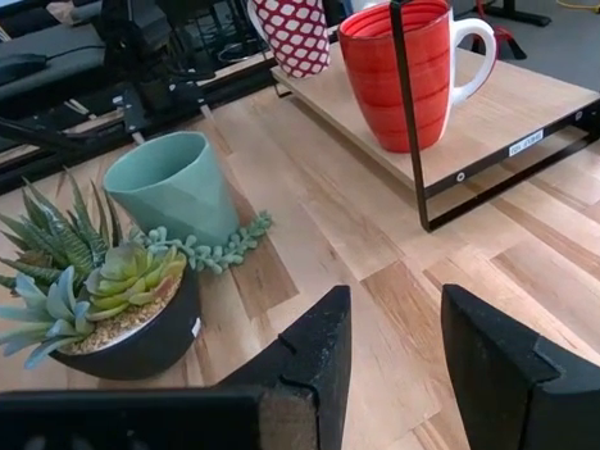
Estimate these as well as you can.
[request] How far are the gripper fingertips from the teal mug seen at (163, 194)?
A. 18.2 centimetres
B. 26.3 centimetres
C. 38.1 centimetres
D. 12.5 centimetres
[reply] B.
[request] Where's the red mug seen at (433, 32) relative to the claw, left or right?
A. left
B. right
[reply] B.
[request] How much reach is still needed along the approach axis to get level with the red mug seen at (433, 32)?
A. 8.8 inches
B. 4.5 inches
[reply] A.
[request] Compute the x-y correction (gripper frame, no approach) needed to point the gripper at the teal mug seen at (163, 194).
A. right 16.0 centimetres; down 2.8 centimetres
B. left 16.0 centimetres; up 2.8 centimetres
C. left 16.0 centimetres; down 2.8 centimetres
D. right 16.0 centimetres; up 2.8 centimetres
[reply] C.
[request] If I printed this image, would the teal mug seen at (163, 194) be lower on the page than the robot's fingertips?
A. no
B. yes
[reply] A.
